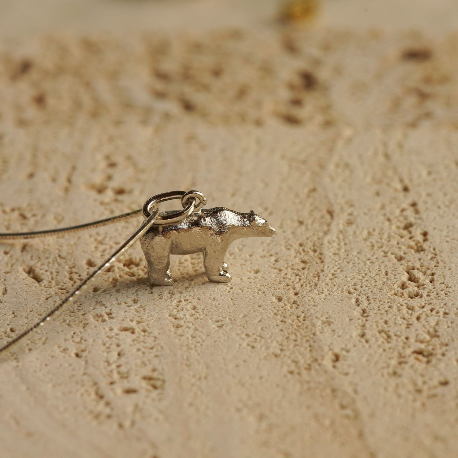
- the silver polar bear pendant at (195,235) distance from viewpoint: 11.4 centimetres
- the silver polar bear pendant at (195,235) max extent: 1.7 centimetres
